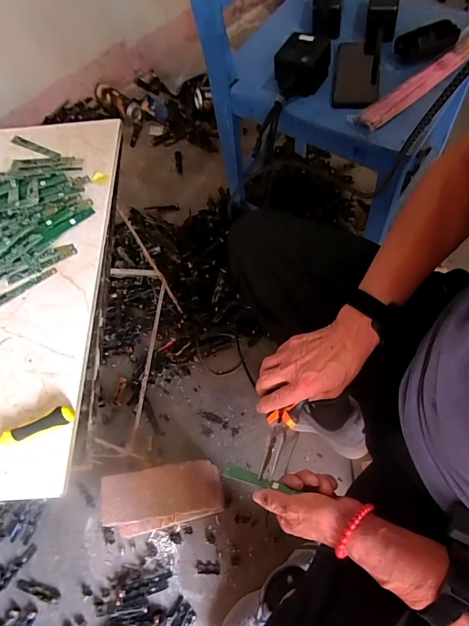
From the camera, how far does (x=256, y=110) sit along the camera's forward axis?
2.363 ft

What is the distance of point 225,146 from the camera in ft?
2.823

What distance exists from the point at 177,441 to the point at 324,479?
537 mm

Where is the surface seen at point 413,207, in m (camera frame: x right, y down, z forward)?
(0.184, -0.100, 0.368)

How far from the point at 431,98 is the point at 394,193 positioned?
144 millimetres

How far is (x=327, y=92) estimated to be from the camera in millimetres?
666

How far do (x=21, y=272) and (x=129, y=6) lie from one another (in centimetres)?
99.5

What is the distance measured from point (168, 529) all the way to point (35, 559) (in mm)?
286

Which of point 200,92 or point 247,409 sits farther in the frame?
point 200,92

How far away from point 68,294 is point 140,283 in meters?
0.483

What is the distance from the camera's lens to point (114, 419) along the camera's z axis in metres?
0.880

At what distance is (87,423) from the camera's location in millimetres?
436

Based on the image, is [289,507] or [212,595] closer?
[289,507]

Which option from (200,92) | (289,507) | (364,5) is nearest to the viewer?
(289,507)

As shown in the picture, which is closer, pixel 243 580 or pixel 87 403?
pixel 87 403

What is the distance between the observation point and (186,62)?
1.318 meters

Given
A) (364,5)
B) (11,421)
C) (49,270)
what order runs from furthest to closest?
(364,5), (49,270), (11,421)

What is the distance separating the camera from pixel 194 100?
1227 millimetres

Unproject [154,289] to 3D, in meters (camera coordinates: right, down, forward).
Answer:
(-0.198, -0.040, 1.008)

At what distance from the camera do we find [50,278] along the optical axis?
54.3 centimetres

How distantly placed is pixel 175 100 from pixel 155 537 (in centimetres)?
121.5

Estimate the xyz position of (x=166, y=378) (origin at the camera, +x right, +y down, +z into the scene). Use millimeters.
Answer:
(-162, 179, 915)

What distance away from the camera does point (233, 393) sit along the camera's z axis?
34.05 inches
